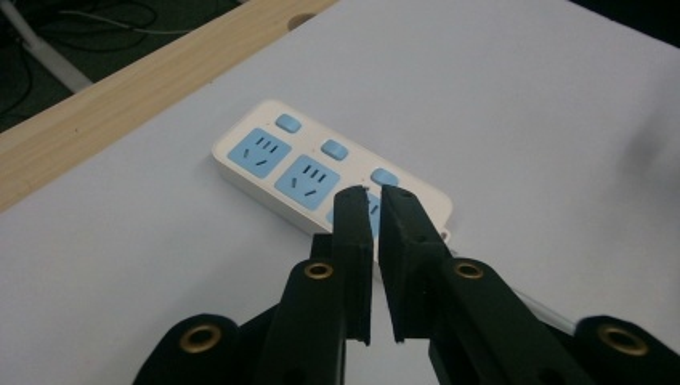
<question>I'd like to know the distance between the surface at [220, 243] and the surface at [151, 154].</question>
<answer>~9.8 cm.</answer>
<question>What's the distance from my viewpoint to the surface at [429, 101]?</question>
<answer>~32.5 cm.</answer>
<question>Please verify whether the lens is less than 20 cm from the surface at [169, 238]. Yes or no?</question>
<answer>No.</answer>
